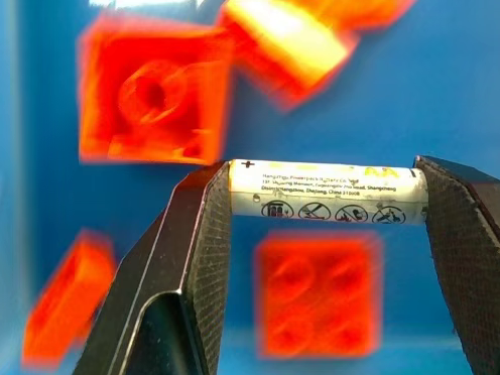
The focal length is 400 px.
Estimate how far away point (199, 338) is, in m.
0.07
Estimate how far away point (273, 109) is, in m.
0.12
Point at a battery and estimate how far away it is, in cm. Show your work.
Pixel: (347, 194)
Opposite edges: (230, 187), (428, 197)
Span in the image = sqrt((428 - 230)^2 + (197 - 187)^2) = 198 px
Actual span: about 4.8 cm
Depth = focal length * actual span / span in the image = 400 * 4.8 / 198 = 9.7 cm
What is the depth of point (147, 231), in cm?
7.3
